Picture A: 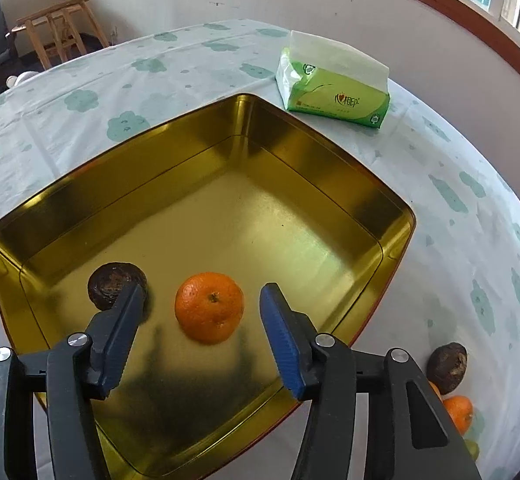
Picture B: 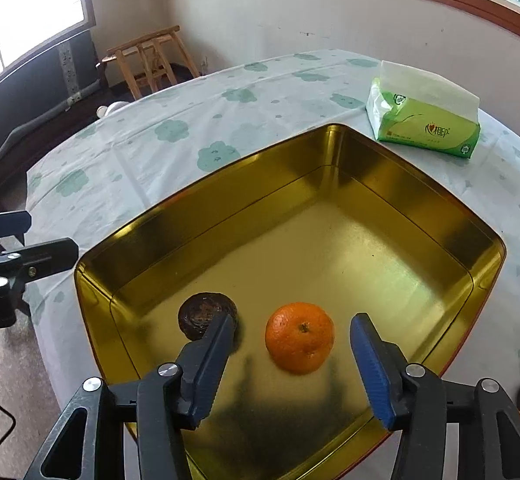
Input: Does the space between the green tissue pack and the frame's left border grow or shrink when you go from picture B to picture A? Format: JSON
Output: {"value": "shrink"}
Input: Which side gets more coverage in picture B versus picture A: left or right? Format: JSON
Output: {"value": "left"}
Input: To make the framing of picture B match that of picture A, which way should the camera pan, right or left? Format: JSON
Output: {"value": "right"}
